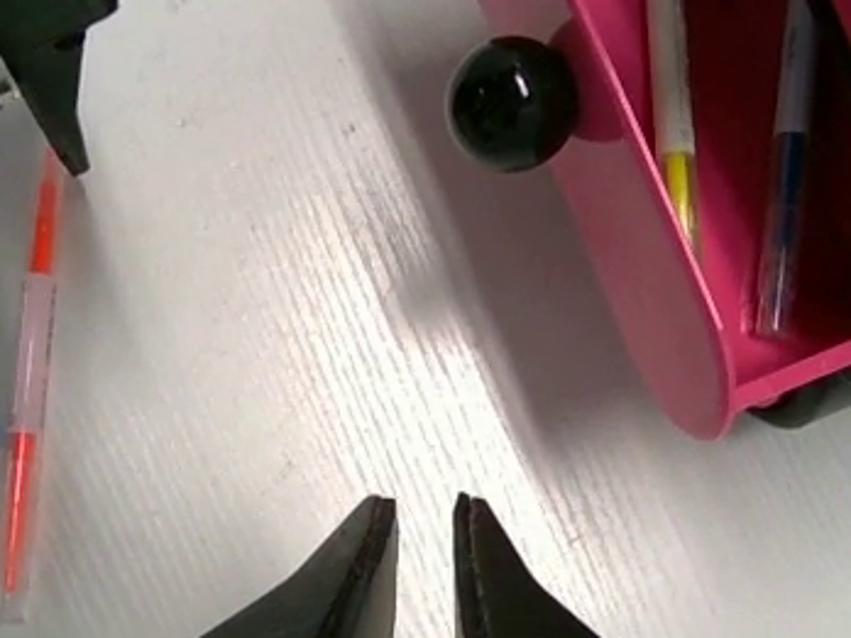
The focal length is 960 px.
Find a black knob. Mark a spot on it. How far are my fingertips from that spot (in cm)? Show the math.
Where the fingertips would meet: pixel (424, 522), depth ~ 14.9 cm
Black knob: pixel (517, 94), depth ~ 21.4 cm
Forward = object depth - fingertip depth = 21.4 - 14.9 = 6.5 cm
Right of the fingertips ~ 1.8 cm
Down from the fingertips ~ -8.8 cm
Straight-line distance = sqrt(forward**2 + right**2 + down**2) = sqrt(6.5**2 + 1.8**2 + (-8.8)**2) = 11.1 cm
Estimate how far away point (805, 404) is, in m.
0.28
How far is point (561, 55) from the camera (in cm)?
21.6
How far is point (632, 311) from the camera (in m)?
0.23
